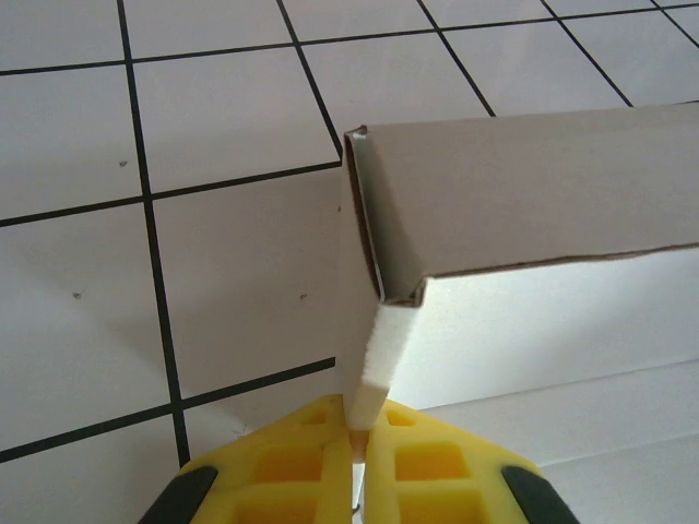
| nearest pick (pixel <189, 370>, pixel <217, 237>) | pixel <189, 370> |
| camera range to pixel <615, 58> | 30 centimeters |
| farther target (pixel <142, 368>, pixel <277, 466>) | pixel <142, 368> |
| pixel <128, 331> distance from viewpoint | 17 centimeters |
| pixel <55, 359> range from camera | 17 centimeters |
| pixel <615, 58>–pixel <128, 331> distance | 35 centimeters |
